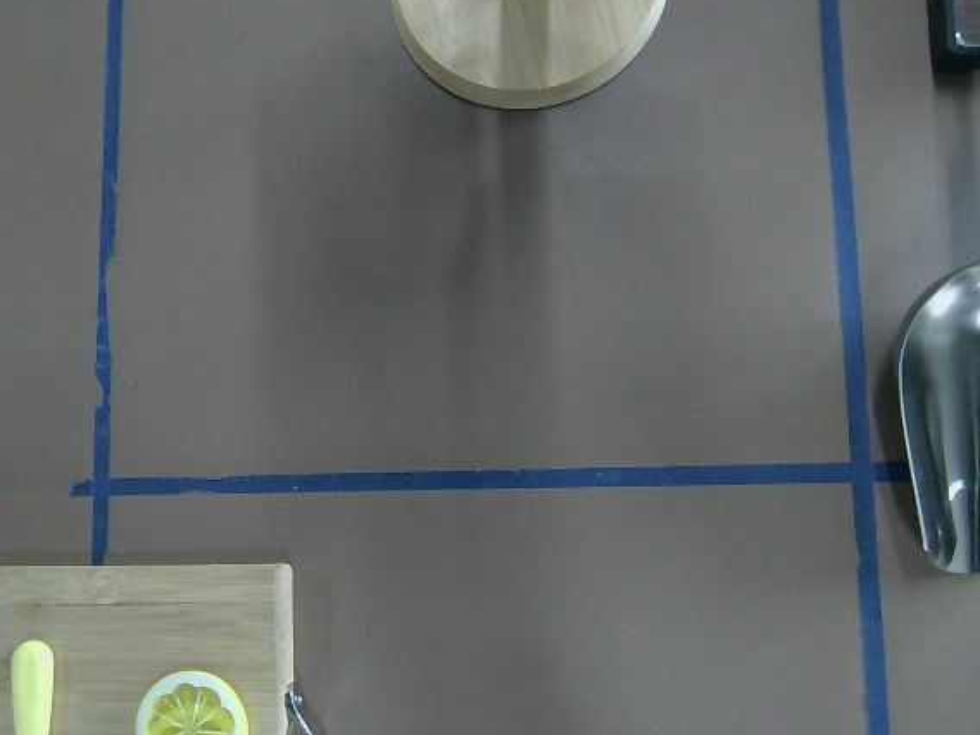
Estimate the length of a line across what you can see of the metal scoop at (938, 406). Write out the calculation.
Physical size ≈ 13.0 cm
Edge pixels: (938, 283), (938, 566)
Apparent size = 566 - 283 = 283 px
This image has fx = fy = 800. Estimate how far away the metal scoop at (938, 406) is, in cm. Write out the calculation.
Depth = focal length * physical size / apparent size = 800 * 13.0 / 283 = 36.7 cm
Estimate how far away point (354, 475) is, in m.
0.428
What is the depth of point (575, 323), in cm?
42.0
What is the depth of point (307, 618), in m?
0.424
